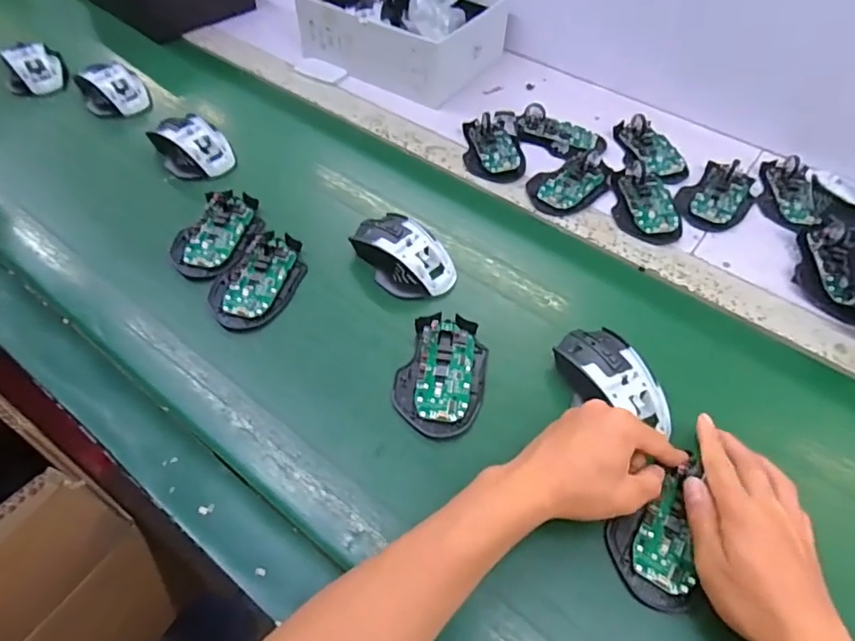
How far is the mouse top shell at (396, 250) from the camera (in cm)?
54.6
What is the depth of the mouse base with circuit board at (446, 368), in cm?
47.5
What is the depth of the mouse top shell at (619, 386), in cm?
46.4
